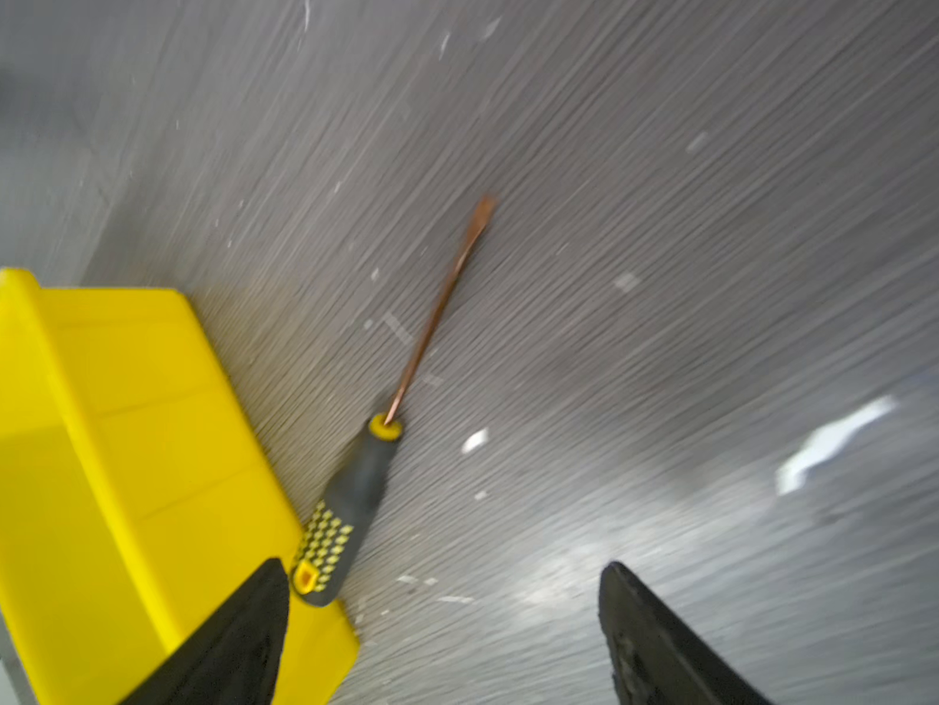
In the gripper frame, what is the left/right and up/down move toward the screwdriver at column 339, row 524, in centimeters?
It's 5.5cm left and 6.1cm down in the gripper's frame.
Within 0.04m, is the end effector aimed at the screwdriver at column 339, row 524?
no
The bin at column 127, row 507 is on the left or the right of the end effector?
Hmm, left.
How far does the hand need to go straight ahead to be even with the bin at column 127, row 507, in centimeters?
Roughly 5.3cm ahead of the tips.
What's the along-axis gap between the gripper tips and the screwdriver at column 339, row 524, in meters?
0.068m in the pointing direction.
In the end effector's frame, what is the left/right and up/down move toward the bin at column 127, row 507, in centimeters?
The in-plane displacement from the gripper axis to the bin at column 127, row 507 amounts to 13.3cm left and 3.5cm down.
